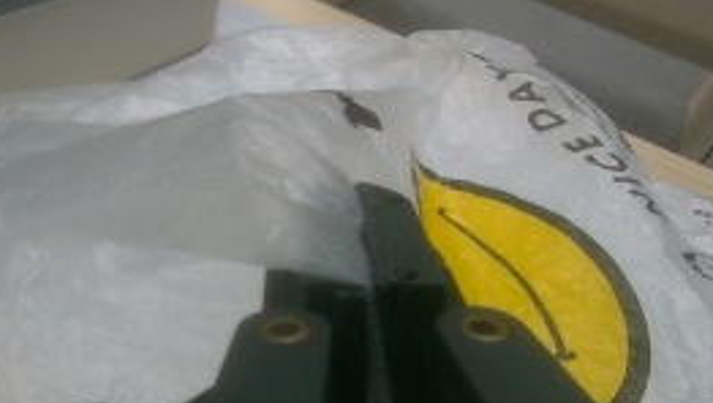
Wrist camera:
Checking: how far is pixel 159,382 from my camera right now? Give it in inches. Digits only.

9

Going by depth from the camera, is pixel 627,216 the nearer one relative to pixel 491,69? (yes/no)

Yes

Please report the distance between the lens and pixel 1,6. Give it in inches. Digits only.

10

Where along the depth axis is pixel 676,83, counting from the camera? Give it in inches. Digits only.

86

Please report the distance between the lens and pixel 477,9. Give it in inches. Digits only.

90

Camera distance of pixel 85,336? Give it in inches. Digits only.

9

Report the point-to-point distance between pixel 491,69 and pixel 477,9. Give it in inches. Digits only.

84

